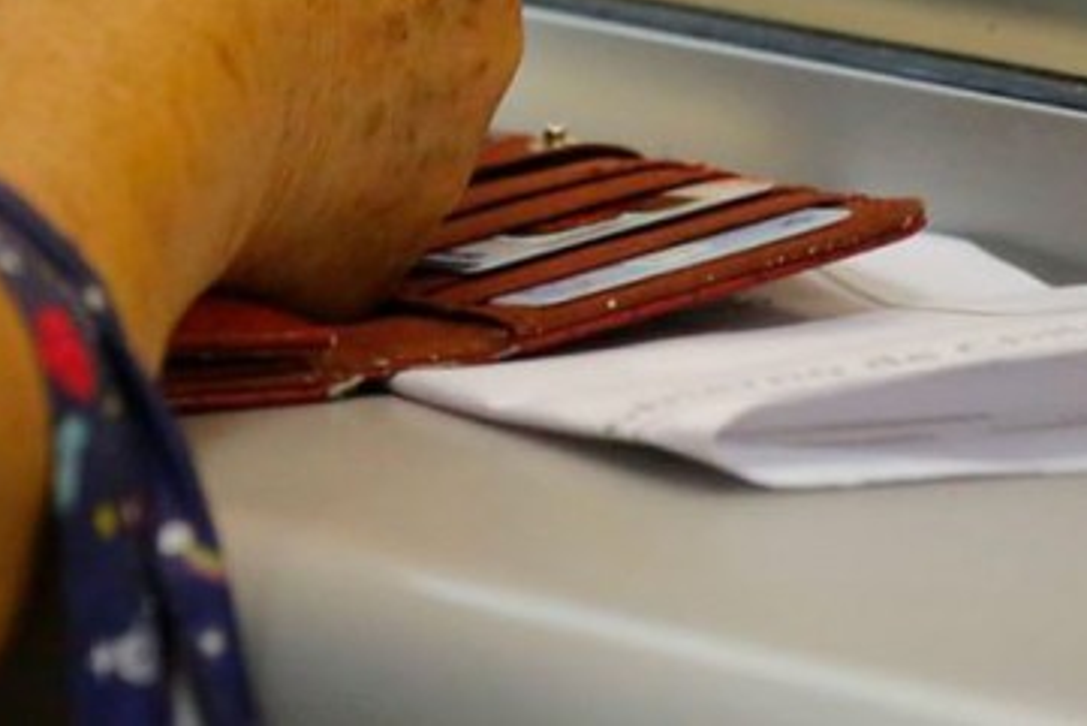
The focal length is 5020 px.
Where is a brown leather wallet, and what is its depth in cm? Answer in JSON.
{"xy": [534, 269], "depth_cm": 114.7}
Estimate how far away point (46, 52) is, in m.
0.990
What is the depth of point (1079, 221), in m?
1.274
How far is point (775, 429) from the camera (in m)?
1.045
